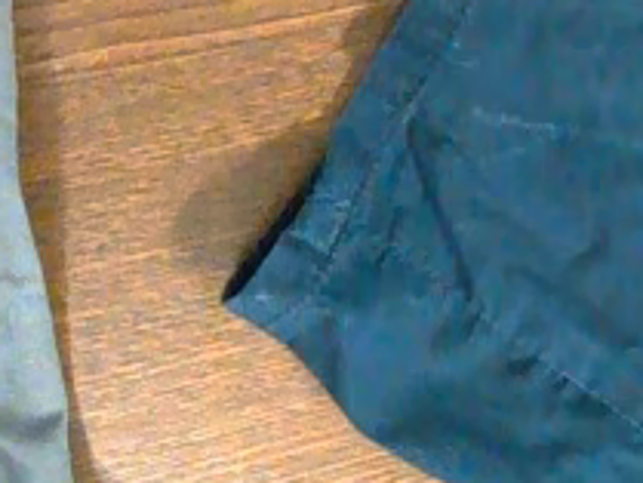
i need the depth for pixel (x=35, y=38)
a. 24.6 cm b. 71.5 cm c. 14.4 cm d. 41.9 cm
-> a
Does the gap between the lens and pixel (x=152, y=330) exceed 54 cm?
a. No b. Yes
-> a
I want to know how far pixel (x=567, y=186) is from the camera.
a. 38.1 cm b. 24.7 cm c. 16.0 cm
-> b
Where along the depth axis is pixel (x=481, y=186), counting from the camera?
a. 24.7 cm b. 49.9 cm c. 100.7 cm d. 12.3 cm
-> a
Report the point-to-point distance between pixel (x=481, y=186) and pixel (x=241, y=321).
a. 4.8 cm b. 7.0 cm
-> b
